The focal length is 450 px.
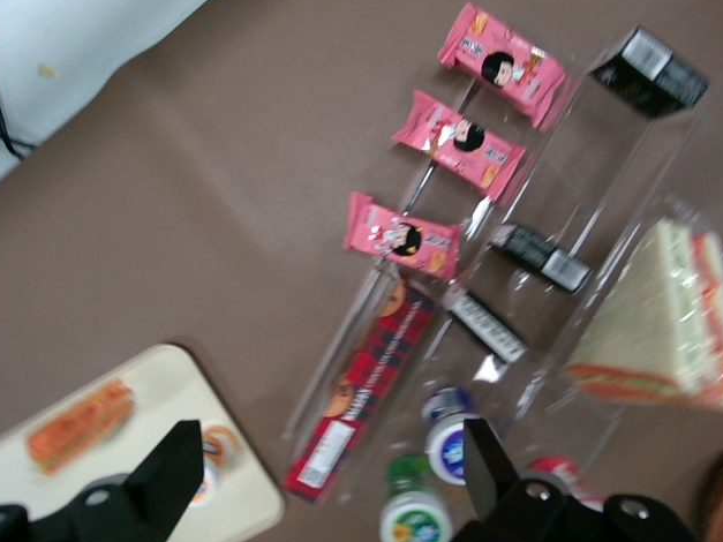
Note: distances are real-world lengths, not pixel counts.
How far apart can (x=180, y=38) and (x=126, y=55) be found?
6.7 cm

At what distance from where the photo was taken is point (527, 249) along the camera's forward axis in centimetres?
36.4

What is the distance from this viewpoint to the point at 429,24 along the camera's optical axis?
1.572 ft

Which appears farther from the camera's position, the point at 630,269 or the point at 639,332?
the point at 630,269

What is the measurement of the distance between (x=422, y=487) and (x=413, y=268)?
0.216 meters

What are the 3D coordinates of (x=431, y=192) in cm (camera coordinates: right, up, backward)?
(7.9, 8.9, -49.9)

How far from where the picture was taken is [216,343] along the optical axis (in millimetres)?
538

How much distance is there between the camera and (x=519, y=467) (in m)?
0.480

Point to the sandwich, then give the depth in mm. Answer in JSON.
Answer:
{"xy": [81, 424], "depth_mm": 523}

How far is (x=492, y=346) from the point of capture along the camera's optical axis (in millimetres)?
379

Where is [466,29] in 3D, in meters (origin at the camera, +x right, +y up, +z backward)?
(0.100, 0.230, -0.419)

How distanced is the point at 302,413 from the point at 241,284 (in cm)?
17.3

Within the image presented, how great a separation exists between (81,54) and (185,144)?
0.518ft

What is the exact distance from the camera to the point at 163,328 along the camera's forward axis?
539 millimetres

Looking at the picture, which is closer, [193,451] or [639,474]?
[193,451]

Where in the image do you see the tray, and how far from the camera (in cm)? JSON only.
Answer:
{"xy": [164, 379], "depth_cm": 54.5}

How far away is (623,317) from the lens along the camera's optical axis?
1.077ft

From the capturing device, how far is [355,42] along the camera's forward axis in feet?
1.596

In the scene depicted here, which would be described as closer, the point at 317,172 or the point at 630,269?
the point at 630,269
